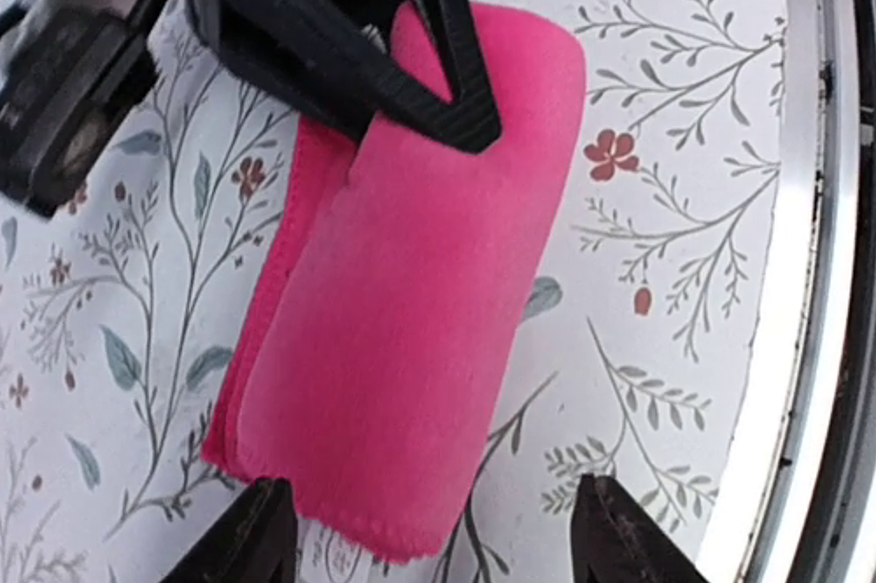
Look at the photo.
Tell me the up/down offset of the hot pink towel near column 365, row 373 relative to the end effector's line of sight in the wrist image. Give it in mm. 1mm up
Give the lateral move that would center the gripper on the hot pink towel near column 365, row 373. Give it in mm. 15mm left
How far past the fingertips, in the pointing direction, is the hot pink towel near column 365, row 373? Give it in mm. Approx. 34mm
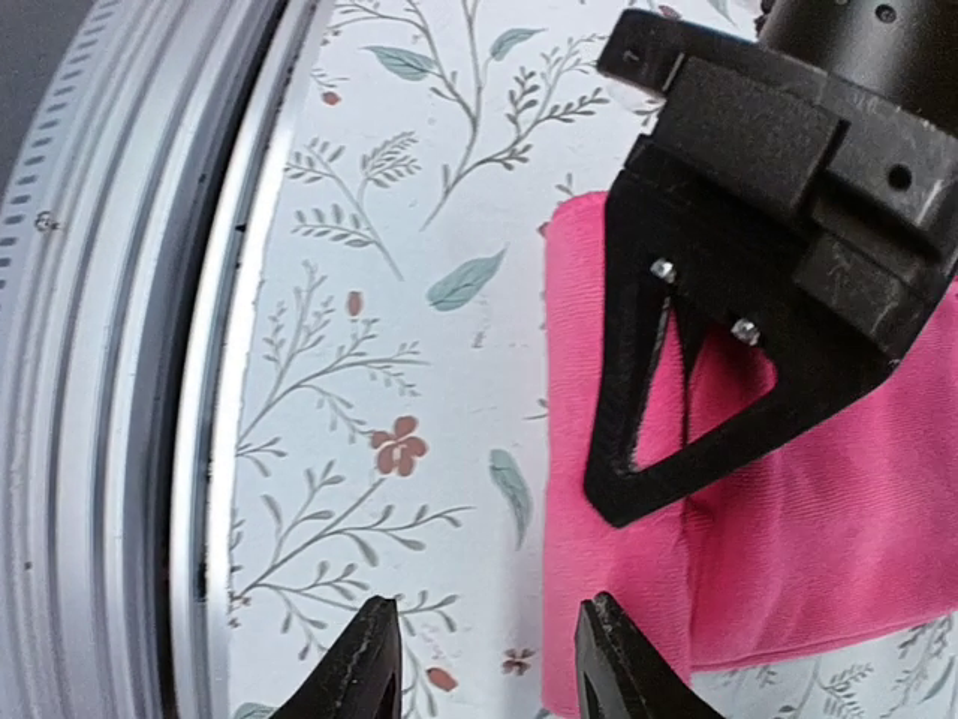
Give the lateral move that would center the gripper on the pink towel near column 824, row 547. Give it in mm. 100mm right
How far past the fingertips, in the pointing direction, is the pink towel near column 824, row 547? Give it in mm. Approx. 22mm
